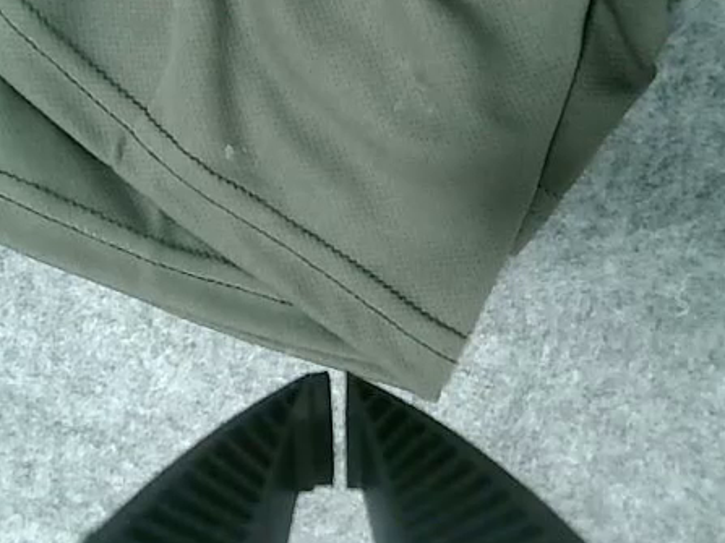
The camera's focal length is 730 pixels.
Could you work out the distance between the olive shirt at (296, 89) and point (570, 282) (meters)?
0.08 m.
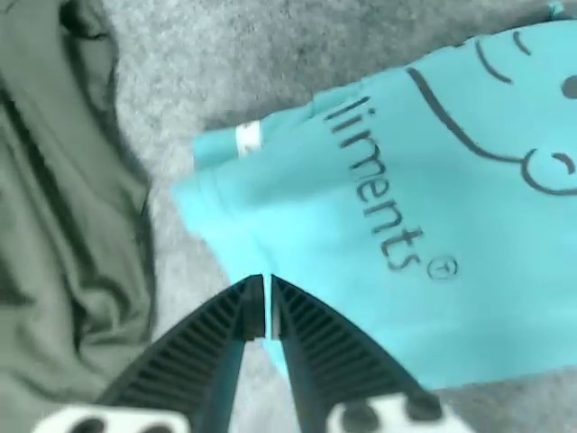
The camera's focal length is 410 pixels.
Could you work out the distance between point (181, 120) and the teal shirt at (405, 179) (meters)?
0.10 m.
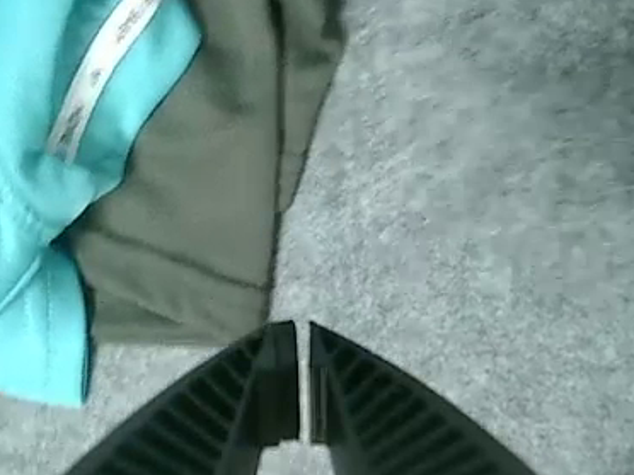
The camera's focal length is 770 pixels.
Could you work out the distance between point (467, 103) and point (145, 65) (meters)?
0.10 m.
